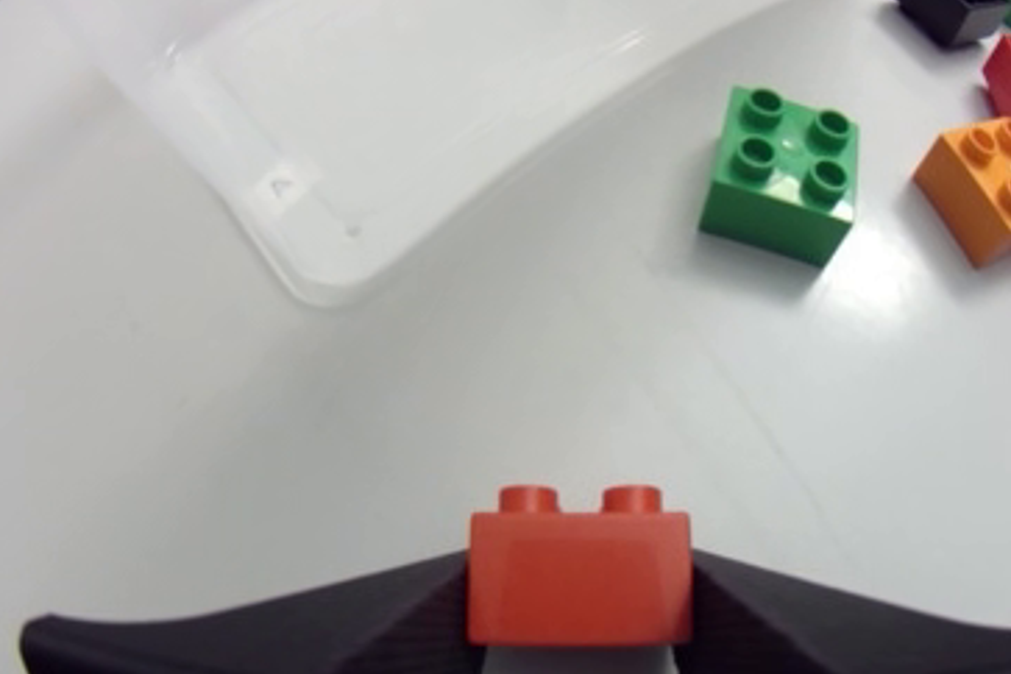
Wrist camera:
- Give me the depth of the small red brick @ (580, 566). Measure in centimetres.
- 8.5 centimetres or so.
